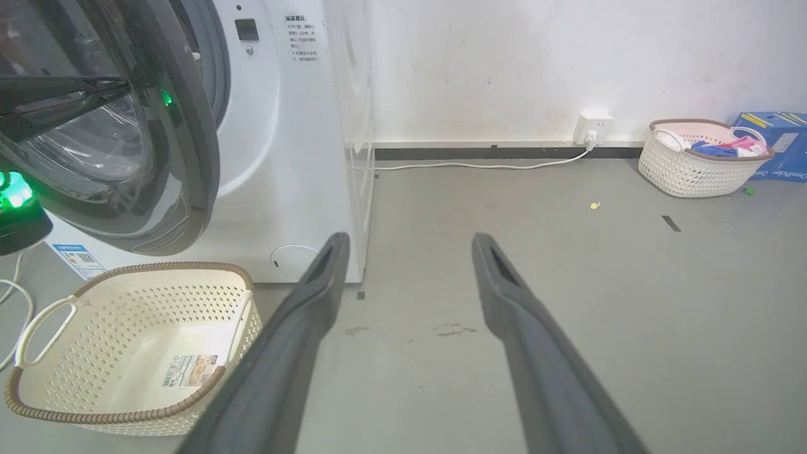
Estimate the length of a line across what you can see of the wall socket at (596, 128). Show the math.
Physical size ~ 11.4 cm
Opposite edges: (575, 128), (612, 128)
Apparent size = 612 - 575 = 37 px
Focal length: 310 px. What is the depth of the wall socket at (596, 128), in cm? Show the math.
Depth = focal length * physical size / apparent size = 310 * 11.4 / 37 = 95.5 cm
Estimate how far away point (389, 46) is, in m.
0.824
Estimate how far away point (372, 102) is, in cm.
92.8
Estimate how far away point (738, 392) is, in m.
0.489
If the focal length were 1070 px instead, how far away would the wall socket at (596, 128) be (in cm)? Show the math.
Depth = focal length * physical size / apparent size = 1070 * 11.4 / 37 = 329.7 cm
